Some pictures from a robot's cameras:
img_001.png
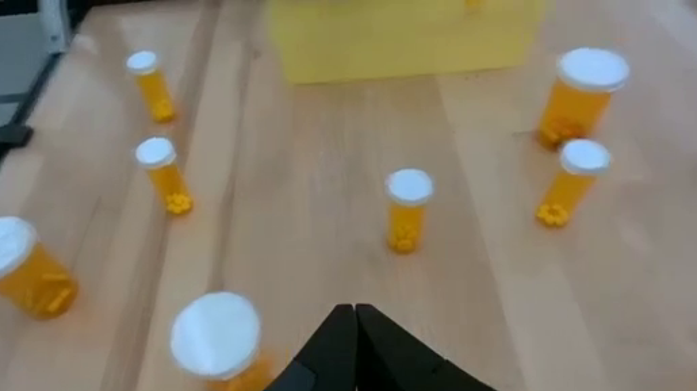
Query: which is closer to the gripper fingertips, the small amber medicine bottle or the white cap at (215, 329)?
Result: the white cap
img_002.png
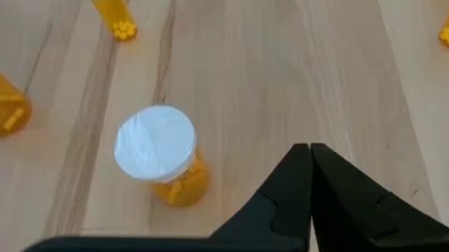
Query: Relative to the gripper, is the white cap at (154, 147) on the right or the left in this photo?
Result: left
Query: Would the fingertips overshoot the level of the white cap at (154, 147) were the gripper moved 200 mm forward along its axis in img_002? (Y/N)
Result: Y
